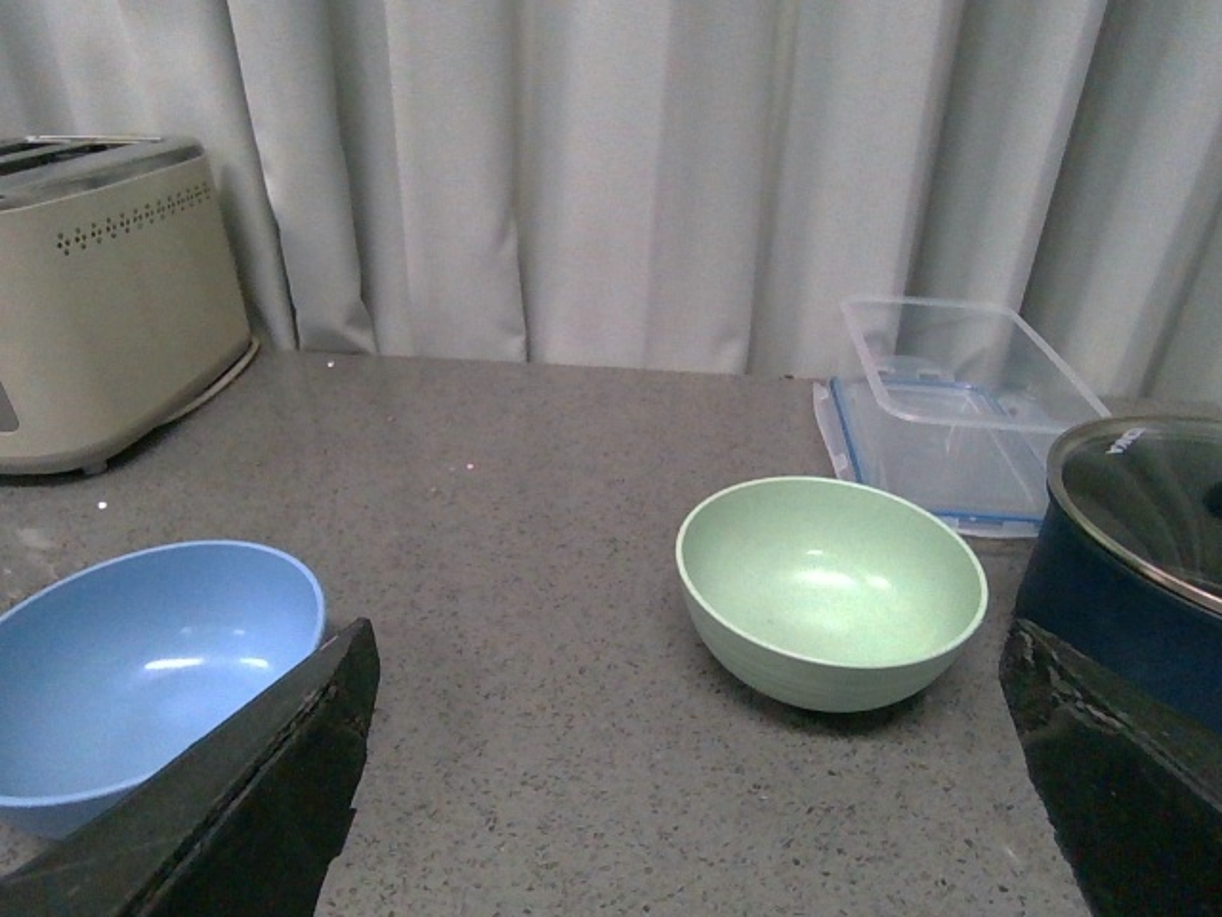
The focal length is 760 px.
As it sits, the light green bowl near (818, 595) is 6 centimeters tall.
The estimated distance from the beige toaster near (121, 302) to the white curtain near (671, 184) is 40 centimeters.
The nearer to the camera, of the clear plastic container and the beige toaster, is the beige toaster.
